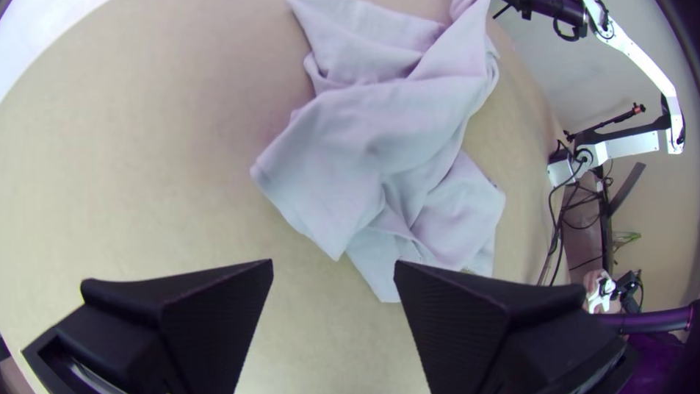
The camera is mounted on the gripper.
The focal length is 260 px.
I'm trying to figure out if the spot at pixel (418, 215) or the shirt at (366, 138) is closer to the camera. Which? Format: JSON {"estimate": "shirt at (366, 138)"}
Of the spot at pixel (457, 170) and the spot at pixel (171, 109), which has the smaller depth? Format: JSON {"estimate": "spot at pixel (171, 109)"}
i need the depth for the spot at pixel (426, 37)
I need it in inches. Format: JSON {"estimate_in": 12.8}
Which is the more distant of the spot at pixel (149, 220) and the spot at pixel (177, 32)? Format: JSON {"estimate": "spot at pixel (177, 32)"}
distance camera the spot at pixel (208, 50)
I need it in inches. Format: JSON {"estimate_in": 7.5}
